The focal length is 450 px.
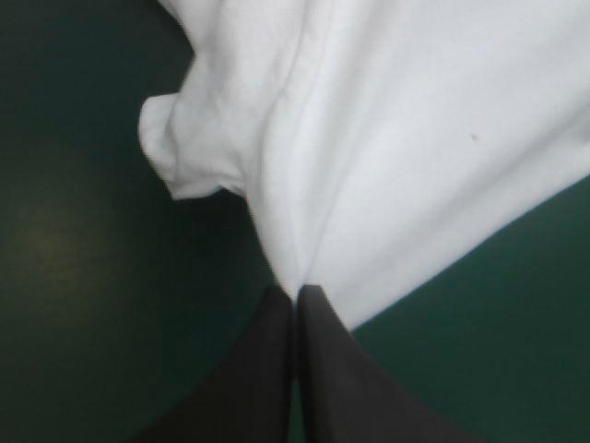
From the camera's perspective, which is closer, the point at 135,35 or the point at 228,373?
the point at 228,373

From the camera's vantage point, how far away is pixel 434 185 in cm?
19.2

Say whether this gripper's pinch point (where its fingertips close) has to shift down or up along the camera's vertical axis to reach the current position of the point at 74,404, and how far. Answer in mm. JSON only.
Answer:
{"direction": "down", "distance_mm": 64}

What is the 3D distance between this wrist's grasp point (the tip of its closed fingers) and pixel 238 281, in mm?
97

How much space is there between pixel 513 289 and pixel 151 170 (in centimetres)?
18.4

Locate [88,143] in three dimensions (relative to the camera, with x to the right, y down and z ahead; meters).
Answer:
(-0.086, -0.023, 0.195)

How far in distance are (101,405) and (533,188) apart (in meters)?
0.224

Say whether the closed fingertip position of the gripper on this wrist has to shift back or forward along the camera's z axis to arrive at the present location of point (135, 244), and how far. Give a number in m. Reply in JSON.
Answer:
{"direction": "forward", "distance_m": 0.084}

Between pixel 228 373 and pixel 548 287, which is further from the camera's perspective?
pixel 548 287

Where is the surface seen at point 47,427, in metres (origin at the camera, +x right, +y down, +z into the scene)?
(-0.113, 0.106, 0.214)

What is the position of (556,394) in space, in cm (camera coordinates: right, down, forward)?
(14.2, 10.5, 24.6)

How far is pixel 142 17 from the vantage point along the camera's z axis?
0.187 meters

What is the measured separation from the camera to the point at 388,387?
0.241 ft

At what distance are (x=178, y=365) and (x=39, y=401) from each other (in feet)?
0.210

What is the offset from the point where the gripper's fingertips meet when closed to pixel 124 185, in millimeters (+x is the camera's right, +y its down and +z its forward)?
(-74, -37, 80)

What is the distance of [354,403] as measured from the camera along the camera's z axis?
0.222ft

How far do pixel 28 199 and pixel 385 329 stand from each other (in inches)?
6.81

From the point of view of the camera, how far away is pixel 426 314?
0.226 metres

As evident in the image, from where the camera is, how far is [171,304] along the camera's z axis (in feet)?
0.692

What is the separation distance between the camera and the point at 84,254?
0.202m

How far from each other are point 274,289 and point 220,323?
0.372 ft

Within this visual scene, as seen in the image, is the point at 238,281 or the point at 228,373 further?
the point at 238,281

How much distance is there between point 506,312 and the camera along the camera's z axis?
232 mm

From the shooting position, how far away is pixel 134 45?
7.43 inches

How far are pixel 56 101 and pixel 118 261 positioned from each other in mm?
73
